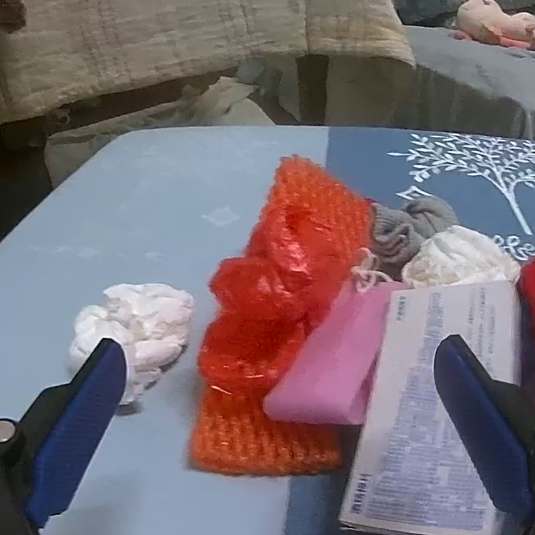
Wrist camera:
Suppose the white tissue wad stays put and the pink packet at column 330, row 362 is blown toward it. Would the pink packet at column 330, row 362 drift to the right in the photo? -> No
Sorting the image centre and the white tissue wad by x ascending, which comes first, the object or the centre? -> The object
